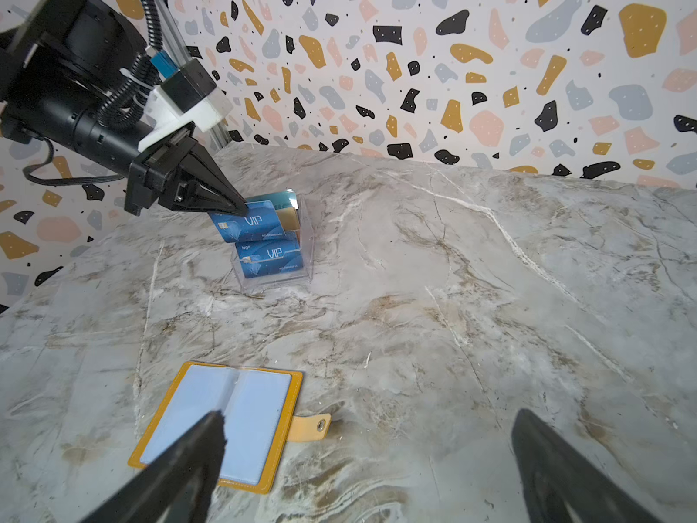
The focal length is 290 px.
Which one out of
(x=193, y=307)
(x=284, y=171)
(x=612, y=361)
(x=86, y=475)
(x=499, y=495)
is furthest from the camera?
(x=284, y=171)

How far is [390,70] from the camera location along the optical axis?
1.700 ft

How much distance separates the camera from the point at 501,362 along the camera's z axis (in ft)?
0.968

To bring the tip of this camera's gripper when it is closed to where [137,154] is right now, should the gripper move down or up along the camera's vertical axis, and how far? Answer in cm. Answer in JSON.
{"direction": "up", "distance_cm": 14.6}

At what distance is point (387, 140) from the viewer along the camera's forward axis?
2.009ft

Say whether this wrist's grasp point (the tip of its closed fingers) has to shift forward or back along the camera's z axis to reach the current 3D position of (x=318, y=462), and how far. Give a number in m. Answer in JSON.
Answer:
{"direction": "forward", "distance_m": 0.183}

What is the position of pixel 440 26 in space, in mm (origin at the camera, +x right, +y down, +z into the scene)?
(144, -339, 439)

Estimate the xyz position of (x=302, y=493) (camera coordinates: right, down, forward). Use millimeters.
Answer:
(-40, 191, 264)

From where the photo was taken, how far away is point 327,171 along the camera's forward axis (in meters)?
0.618

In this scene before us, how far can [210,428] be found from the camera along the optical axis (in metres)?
0.090

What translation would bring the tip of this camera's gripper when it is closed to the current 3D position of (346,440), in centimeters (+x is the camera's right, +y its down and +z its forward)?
(-0.7, 11.1, 18.9)

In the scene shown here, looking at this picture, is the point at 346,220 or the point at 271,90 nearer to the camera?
the point at 346,220

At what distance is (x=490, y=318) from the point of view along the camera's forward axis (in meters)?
0.329

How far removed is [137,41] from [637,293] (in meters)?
0.581

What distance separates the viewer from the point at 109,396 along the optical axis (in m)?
0.378

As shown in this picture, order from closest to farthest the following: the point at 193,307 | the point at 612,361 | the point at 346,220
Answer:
the point at 612,361 → the point at 193,307 → the point at 346,220

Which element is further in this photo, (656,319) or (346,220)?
(346,220)

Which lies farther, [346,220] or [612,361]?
[346,220]

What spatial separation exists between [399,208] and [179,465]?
455mm

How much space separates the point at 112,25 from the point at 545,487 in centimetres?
42.4

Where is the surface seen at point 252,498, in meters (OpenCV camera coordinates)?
(-0.085, 0.198, 0.271)

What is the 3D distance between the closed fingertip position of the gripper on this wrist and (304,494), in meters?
0.225

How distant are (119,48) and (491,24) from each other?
456mm

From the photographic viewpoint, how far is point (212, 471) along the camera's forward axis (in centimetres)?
9.1

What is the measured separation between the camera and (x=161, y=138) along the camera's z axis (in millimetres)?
298

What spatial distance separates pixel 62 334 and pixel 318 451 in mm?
440

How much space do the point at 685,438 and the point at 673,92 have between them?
393 mm
